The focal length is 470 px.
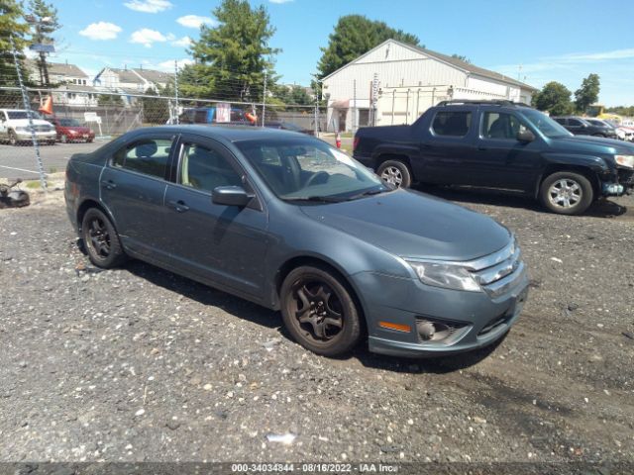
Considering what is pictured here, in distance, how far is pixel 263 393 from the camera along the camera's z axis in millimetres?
3021

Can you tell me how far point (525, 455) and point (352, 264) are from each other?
4.75 feet

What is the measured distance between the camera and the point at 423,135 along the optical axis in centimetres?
895

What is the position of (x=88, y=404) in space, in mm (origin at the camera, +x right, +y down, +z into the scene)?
(-1416, 1035, 2918)

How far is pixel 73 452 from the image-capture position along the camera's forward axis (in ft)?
8.27

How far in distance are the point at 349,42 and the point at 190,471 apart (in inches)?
2591

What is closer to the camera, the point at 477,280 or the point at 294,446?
the point at 294,446

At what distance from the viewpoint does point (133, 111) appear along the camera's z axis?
24.6m

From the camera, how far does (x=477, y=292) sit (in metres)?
3.00

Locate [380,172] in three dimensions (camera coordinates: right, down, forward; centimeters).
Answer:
(127, -129, 938)

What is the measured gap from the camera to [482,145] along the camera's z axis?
8.27 meters

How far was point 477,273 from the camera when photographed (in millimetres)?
3053

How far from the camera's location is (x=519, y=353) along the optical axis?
3570 mm

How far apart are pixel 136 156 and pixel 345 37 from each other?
209 feet

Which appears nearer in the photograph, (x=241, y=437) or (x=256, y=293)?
(x=241, y=437)

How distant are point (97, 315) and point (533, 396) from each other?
11.5 feet

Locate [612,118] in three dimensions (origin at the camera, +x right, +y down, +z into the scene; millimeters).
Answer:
(34268, -13833, 54531)

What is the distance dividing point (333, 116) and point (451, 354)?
147ft

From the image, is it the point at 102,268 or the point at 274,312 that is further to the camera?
the point at 102,268

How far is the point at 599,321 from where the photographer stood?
4098mm

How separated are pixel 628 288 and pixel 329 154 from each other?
131 inches

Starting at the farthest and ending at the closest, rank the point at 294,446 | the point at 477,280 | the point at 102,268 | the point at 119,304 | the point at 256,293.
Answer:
the point at 102,268 > the point at 119,304 > the point at 256,293 > the point at 477,280 > the point at 294,446

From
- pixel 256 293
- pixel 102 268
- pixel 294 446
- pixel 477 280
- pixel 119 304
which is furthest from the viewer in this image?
pixel 102 268
